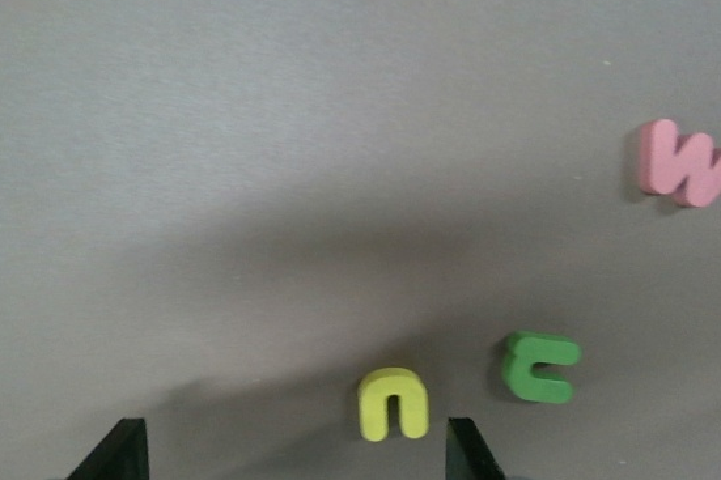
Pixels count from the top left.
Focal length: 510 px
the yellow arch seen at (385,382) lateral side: right
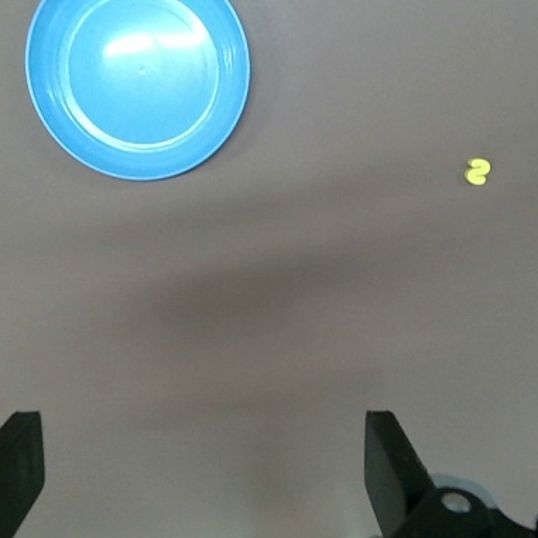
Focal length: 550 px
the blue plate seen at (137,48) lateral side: left
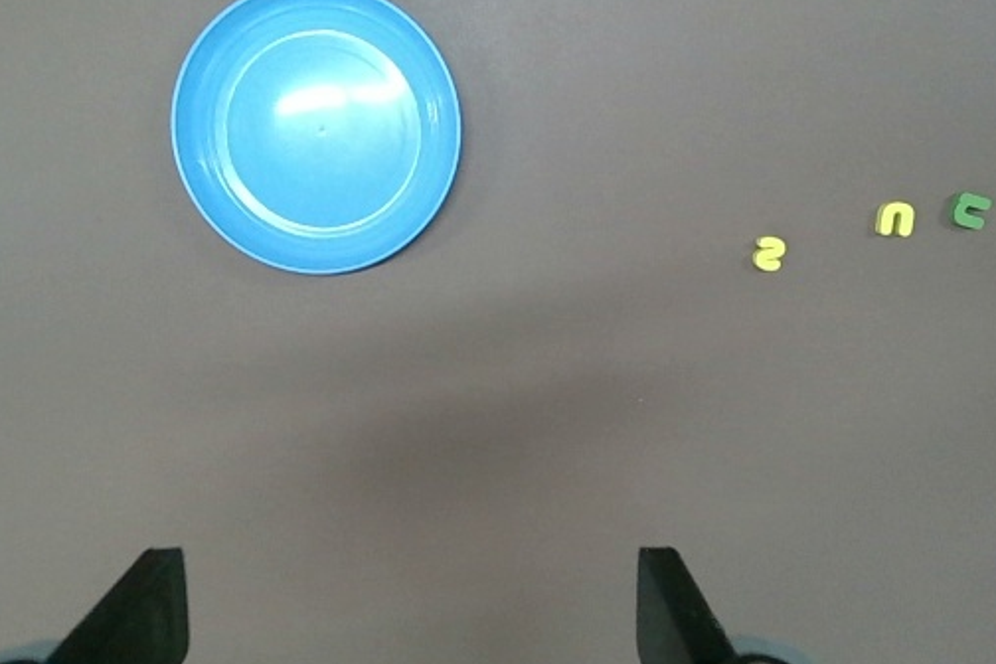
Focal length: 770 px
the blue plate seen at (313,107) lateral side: left
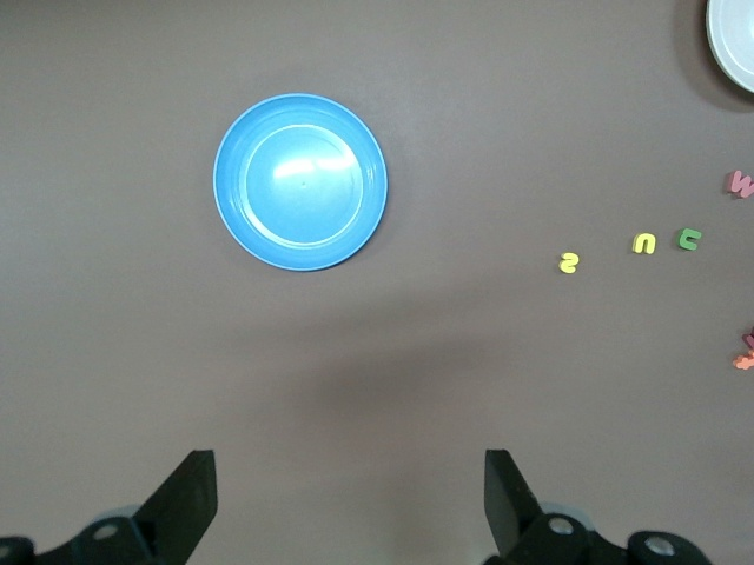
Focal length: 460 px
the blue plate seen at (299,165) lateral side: left
